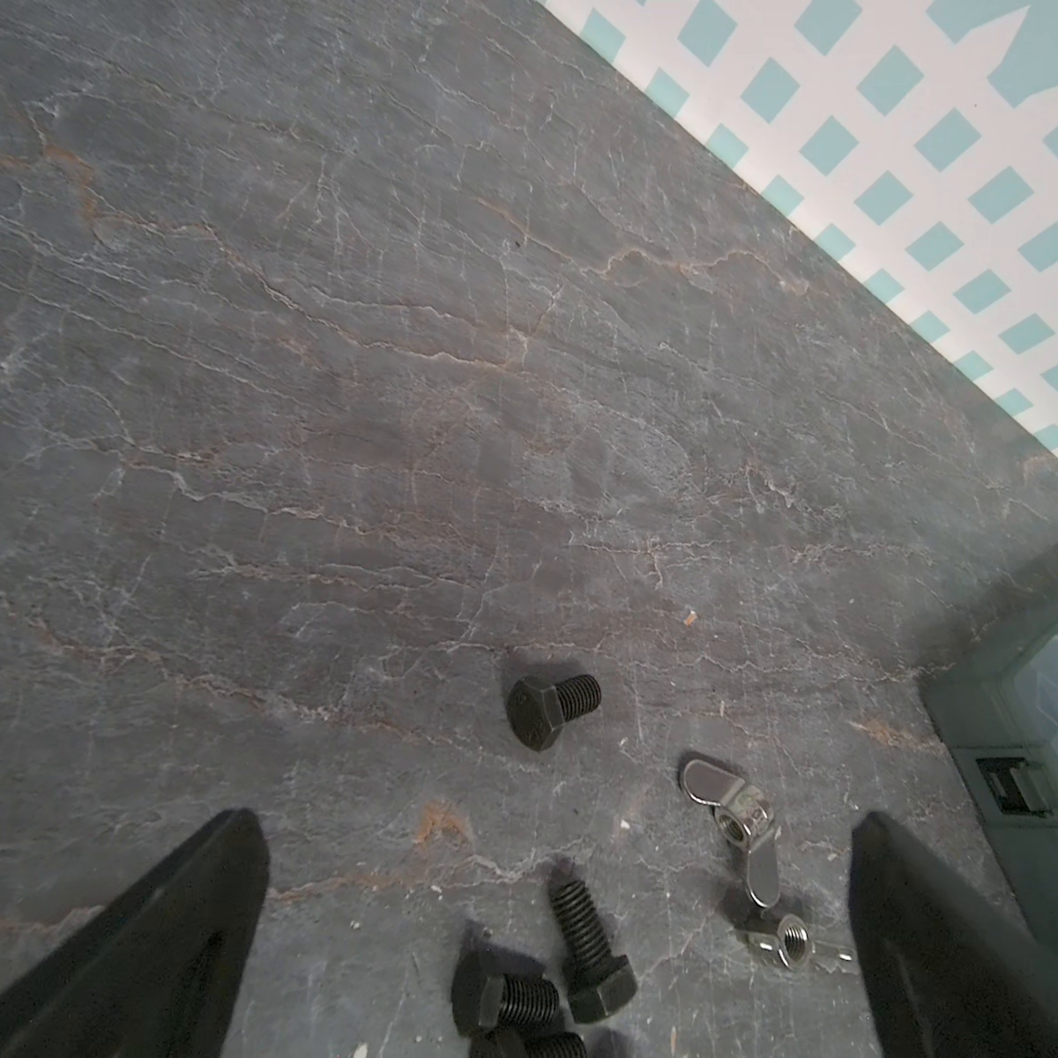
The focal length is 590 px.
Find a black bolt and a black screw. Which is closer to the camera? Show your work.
Black bolt: at (540, 707), depth ≈ 20.6 cm
Black screw: at (494, 997), depth ≈ 17.2 cm
Comparison: 17.2 < 20.6
Answer: black screw
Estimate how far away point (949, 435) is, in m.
0.461
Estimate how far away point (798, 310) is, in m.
0.416
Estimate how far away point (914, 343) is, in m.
0.486
